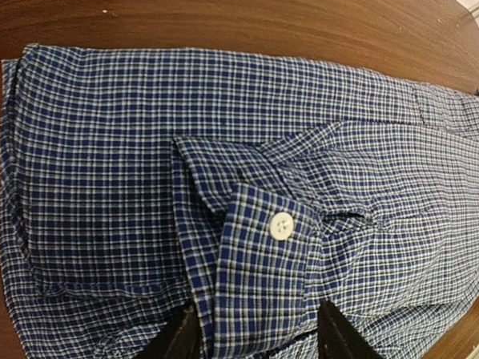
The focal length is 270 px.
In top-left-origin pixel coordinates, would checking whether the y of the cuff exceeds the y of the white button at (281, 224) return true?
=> Yes
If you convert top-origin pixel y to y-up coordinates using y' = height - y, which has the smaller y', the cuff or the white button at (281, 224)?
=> The cuff
